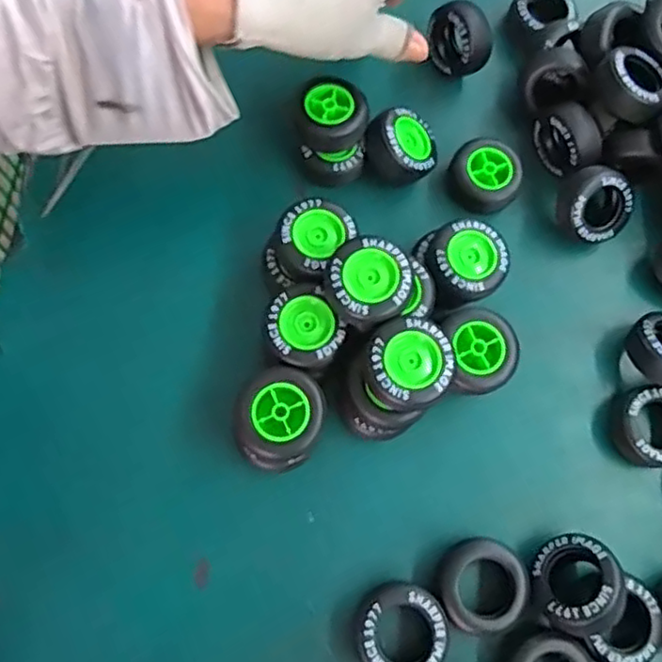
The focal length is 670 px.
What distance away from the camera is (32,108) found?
0.323 m

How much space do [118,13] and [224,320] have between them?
18.9 centimetres

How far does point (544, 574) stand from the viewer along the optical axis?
38.0 cm

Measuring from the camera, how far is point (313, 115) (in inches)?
16.14

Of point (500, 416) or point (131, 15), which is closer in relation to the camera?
point (131, 15)

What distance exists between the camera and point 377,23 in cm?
36.5

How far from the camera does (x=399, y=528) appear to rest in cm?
39.5

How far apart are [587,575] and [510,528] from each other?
5.4 cm

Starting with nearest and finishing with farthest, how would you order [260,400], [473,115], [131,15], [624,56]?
1. [131,15]
2. [260,400]
3. [624,56]
4. [473,115]

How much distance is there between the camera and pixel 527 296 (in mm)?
442

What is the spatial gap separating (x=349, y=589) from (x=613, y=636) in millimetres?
153

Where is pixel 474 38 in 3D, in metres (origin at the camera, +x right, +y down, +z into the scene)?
(0.098, -0.200, 0.440)

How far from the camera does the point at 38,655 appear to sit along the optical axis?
36.8cm

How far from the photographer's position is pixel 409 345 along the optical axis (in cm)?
35.7

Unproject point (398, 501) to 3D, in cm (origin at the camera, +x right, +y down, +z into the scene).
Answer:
(4.0, 9.9, 40.0)

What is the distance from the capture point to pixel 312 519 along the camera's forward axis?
1.308 ft

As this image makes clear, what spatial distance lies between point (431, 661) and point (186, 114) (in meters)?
0.316

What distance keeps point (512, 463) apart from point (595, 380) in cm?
8.3

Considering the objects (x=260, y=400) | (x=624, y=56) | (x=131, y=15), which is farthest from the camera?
(x=624, y=56)

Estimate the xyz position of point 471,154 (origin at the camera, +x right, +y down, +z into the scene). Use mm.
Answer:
(93, -117, 432)

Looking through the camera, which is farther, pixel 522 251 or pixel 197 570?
pixel 522 251

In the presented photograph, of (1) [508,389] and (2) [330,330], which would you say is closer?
(2) [330,330]

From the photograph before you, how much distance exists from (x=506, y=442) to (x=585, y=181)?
17.3cm
